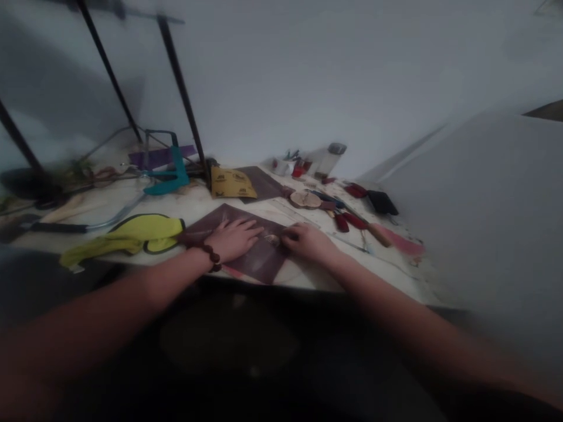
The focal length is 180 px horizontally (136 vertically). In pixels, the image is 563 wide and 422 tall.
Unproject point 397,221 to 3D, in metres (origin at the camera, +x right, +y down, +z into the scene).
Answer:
(0.412, 0.048, 0.709)

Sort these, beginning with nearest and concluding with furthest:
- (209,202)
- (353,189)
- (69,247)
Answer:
(69,247)
(209,202)
(353,189)

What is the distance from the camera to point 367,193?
801 mm

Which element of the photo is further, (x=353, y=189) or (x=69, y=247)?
(x=353, y=189)

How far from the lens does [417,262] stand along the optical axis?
1.896ft

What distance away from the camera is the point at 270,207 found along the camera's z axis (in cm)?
62.0

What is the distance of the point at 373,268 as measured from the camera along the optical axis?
20.32 inches

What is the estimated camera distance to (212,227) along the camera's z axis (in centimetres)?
47.9

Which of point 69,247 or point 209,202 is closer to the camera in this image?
point 69,247

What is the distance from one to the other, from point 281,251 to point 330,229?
20.6 centimetres

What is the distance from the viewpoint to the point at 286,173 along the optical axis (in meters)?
0.787

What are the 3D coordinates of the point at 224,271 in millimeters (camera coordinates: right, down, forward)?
(-126, 179, 400)

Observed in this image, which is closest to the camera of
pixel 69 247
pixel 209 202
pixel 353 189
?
pixel 69 247

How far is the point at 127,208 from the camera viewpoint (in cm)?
46.2

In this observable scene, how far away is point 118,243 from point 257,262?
311mm

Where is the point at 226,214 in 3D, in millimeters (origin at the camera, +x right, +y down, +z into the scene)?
(-164, 16, 537)

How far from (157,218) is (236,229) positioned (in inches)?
7.65

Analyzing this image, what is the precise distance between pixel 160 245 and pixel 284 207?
39.5cm

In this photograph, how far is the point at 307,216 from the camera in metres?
0.630

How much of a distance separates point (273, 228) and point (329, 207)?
25.7 cm

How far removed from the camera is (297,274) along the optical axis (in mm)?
435

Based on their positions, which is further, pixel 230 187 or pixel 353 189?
pixel 353 189

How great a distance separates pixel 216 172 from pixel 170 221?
11.37 inches
